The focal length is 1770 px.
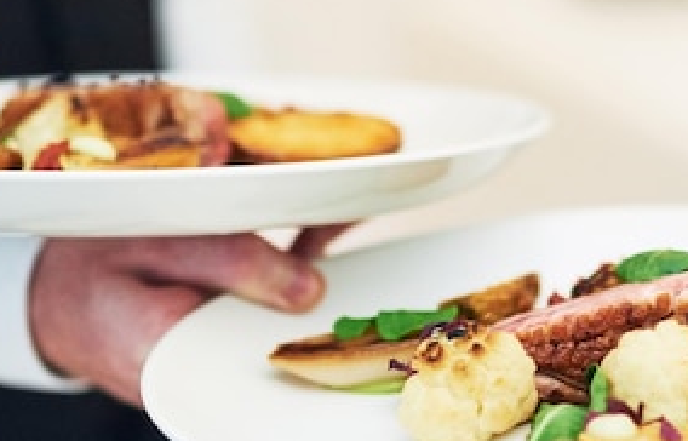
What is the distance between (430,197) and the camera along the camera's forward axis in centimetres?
64

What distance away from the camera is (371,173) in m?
0.58

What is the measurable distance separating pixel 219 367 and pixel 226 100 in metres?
0.14

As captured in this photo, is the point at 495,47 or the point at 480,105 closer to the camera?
the point at 480,105

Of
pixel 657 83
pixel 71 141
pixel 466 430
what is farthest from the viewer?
pixel 657 83

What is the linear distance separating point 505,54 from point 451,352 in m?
1.12

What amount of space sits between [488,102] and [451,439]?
233 mm

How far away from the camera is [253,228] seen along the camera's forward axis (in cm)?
59

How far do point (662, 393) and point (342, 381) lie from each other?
0.11 meters

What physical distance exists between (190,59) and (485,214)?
524 mm

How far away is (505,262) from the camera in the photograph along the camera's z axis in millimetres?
701

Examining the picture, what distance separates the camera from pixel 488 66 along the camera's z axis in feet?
5.50

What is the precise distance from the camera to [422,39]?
182cm

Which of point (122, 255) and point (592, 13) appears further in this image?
point (592, 13)

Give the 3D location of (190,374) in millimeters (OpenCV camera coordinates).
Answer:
(-51, 51, 588)

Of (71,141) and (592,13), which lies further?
(592,13)

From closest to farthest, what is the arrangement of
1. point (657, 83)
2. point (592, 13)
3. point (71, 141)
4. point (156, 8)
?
point (71, 141) → point (156, 8) → point (657, 83) → point (592, 13)

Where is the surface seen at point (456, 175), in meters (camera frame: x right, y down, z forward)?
(0.04, -0.02, 0.63)

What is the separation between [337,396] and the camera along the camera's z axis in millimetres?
588

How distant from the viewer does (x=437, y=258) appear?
0.70 m

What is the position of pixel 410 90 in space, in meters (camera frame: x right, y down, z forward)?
(0.03, -0.06, 0.78)

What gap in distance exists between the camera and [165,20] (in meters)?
1.18

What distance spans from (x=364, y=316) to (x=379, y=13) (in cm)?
164
